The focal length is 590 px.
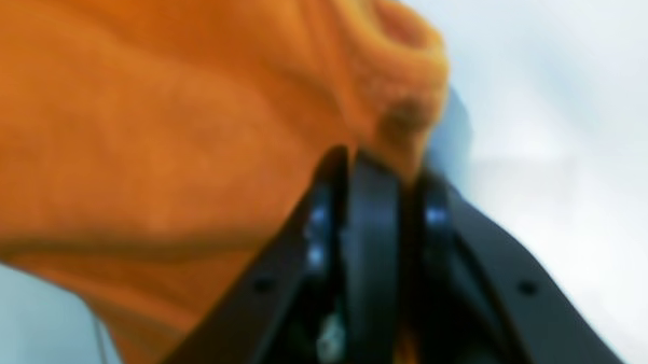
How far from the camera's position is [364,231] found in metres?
0.09

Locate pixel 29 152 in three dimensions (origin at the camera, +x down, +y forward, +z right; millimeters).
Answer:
(-7, 157, -72)

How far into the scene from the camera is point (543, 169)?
16.0 cm

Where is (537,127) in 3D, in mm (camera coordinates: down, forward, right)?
(-15, 158, 58)

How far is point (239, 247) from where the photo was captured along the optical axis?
0.484ft

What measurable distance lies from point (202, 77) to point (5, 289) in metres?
0.11

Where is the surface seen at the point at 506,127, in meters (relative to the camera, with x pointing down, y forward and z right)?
(-0.015, 0.159, 0.050)

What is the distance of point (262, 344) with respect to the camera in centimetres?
7.2

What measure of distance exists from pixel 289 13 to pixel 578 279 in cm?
10.9

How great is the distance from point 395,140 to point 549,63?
0.06 m

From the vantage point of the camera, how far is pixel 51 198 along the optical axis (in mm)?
155

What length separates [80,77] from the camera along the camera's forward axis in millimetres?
154

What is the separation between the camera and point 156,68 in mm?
150

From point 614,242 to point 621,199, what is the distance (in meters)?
0.01

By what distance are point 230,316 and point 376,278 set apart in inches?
0.89

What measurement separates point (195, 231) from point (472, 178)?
0.248 feet

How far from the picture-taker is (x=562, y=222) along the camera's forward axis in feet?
0.53

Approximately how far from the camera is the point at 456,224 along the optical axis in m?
0.09
